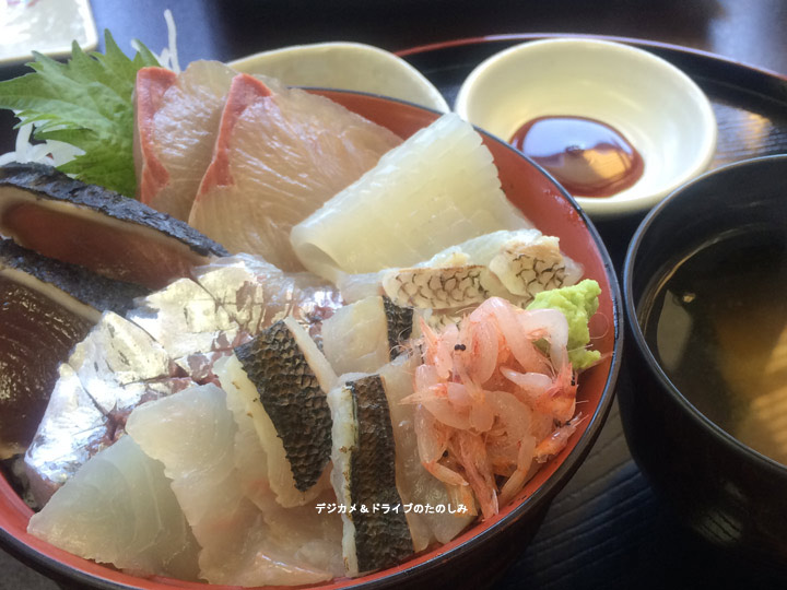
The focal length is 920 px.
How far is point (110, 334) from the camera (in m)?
0.220
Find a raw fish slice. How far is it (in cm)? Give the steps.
Position in the image: (409, 204)
Edges: (300, 257), (494, 167)
Size in the image = √((494 − 300)² + (257 − 167)²) = 214 px
True size ≈ 5.9 cm
Depth = focal length × true size ÷ size in the image = 920 × 5.9 ÷ 214 = 25.4 cm
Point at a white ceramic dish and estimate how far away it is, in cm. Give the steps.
Position in the image: (603, 99)
Edges: (477, 67), (715, 145)
Size in the image = √((715 − 477)² + (145 − 67)²) = 250 px
True size ≈ 9.8 cm
Depth = focal length × true size ÷ size in the image = 920 × 9.8 ÷ 250 = 36.1 cm
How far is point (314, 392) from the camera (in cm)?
19.8
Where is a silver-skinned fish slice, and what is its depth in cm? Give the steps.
Position in the image: (367, 478)
Edges: (356, 379), (378, 567)
Size in the image = √((378 − 356)² + (567 − 379)²) = 189 px
True size ≈ 3.9 cm
Depth = focal length × true size ÷ size in the image = 920 × 3.9 ÷ 189 = 19.0 cm
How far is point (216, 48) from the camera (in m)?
0.420
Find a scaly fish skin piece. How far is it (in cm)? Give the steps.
Position in the image: (438, 286)
Edges: (383, 287), (493, 284)
Size in the image = √((493 − 383)² + (287 − 284)²) = 110 px
True size ≈ 2.7 cm
Depth = focal length × true size ÷ size in the image = 920 × 2.7 ÷ 110 = 22.6 cm
